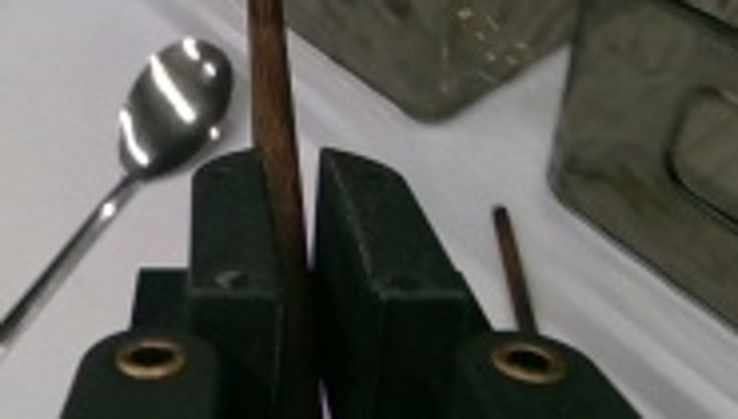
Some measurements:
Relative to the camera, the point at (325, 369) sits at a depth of 3.6 in.
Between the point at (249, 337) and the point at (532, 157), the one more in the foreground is the point at (249, 337).
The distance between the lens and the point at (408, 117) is 11.1 in.
